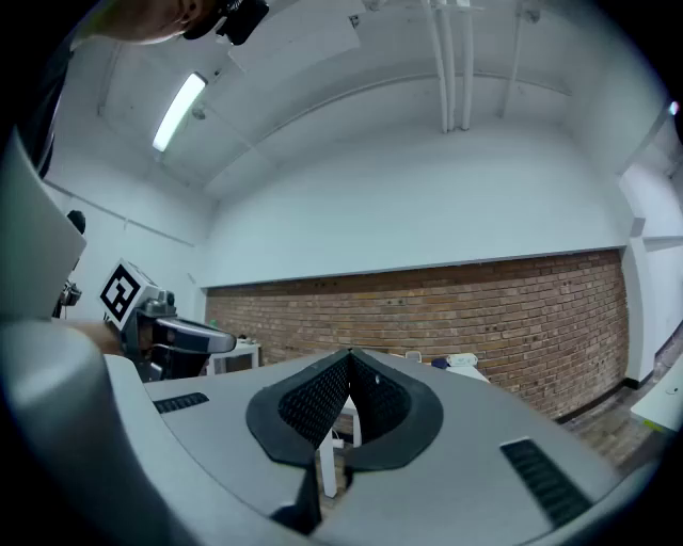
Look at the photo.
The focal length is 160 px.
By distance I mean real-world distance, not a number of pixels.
**Question:** Could you work out the distance between point 466,154 and point 407,203? Tell me briefly.
**Answer:** I'd say 79.0 centimetres.

**Question:** Could you work out the distance between point 212,343 and point 379,340? Tell me briefly.
**Answer:** I'd say 111.7 centimetres.

**Question:** Could you work out the distance between point 323,150 and point 243,229? Tell me briefly.
**Answer:** I'd say 143.2 centimetres.

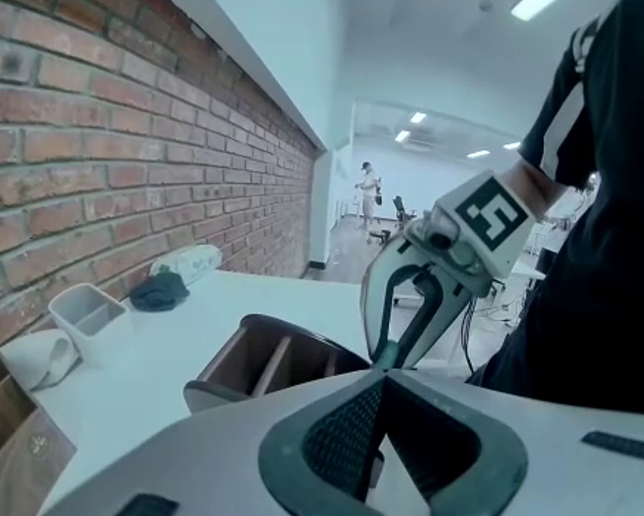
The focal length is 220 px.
**Question:** Could you work out the distance between point 258,164 and point 327,255? Tell me briefly.
**Answer:** I'd say 196.2 centimetres.

**Question:** Could you work out the distance between point 332,185 and point 210,261? Tell me briefly.
**Answer:** I'd say 217.4 centimetres.

**Question:** Could you work out the distance between point 249,291 and point 436,77? Tell me briefly.
**Answer:** I'd say 301.1 centimetres.

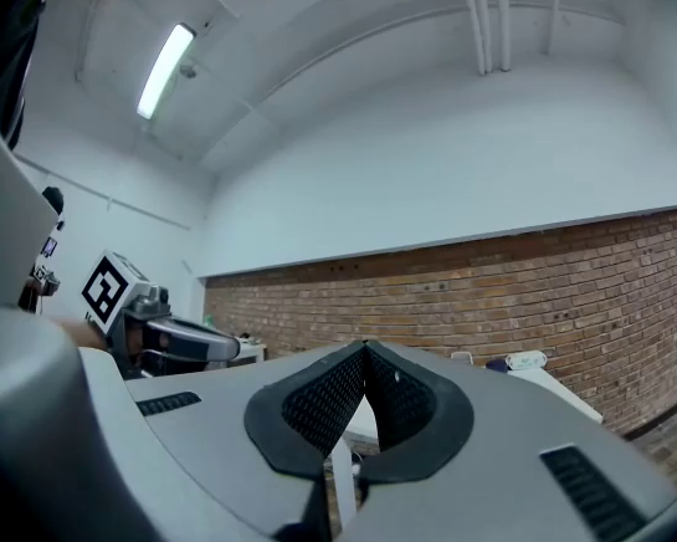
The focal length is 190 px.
**Question:** Could you work out the distance between point 285,296 and point 189,236? Tell me briefly.
**Answer:** I'd say 210.1 centimetres.

**Question:** Could you work out the distance between point 191,254 and point 379,311? Tell me briefly.
**Answer:** I'd say 281.2 centimetres.

**Question:** Could you work out the distance between point 203,225 and point 332,320? Tell me briefly.
**Answer:** I'd say 265.8 centimetres.

